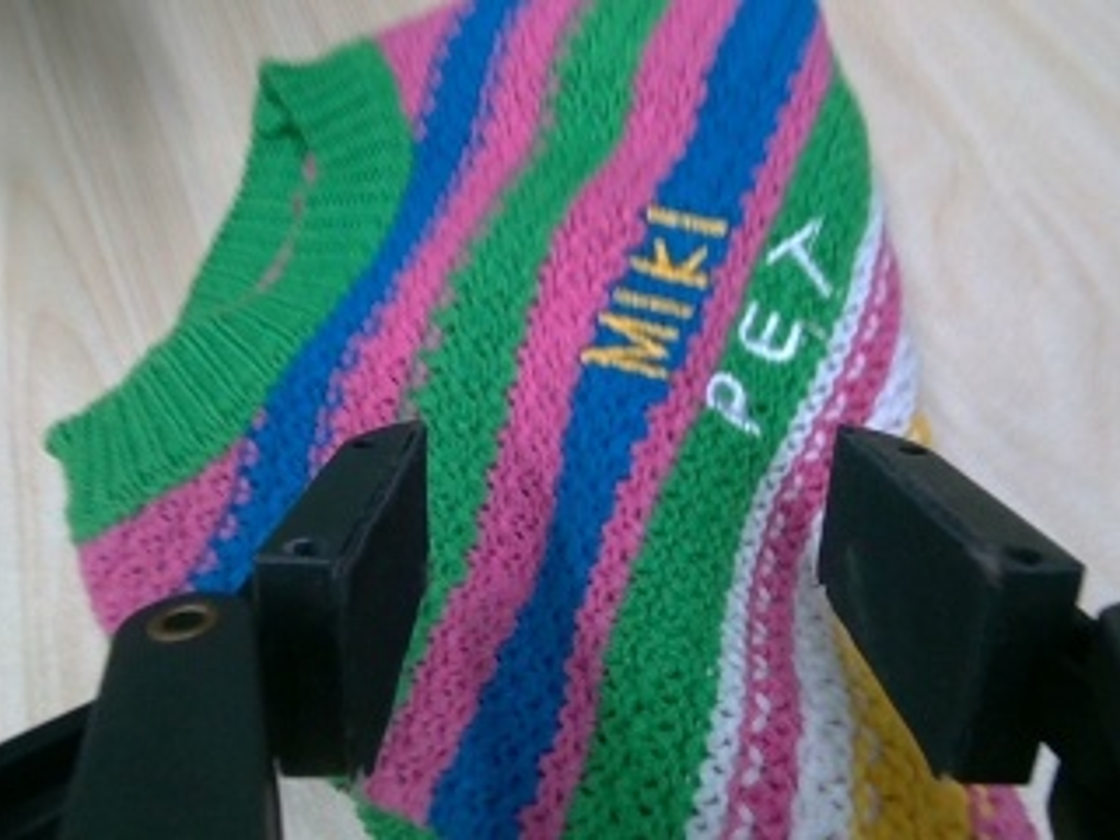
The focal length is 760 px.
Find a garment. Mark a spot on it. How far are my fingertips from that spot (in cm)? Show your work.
Where the fingertips would meet: pixel (612, 464), depth ≈ 11.2 cm
Garment: pixel (551, 253), depth ≈ 13.1 cm
Ahead = object depth − fingertip depth = 13.1 − 11.2 = 1.9 cm
Right of the fingertips ≈ -0.9 cm
Down from the fingertips ≈ -3.5 cm
Distance = √(ahead² + right² + down²) = √(1.9² + (-0.9)² + (-3.5)²) = 4.1 cm
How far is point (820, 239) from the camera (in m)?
0.12
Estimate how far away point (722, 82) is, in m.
0.14
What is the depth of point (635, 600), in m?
0.09
